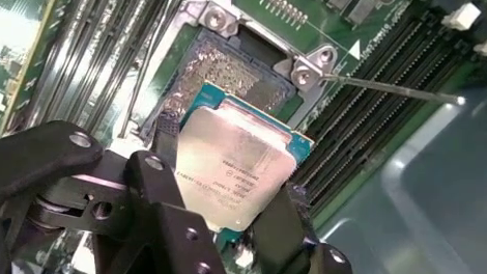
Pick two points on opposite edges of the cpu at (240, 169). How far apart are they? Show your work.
Actual size ~ 4.2 cm
Endpoints: (178, 133), (276, 191)
Size in pixels = sqrt((276 - 178)**2 + (191 - 133)**2) = 114 px
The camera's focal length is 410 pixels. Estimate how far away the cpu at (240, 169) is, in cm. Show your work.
Distance from the camera = focal length * actual size / size in pixels = 410 * 4.2 / 114 = 15.1 cm
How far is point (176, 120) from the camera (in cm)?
14.0
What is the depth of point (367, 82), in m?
0.15
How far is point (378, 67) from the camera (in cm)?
18.4
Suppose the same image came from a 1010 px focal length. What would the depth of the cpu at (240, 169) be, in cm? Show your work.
Distance from the camera = focal length * actual size / size in pixels = 1010 * 4.2 / 114 = 37.2 cm
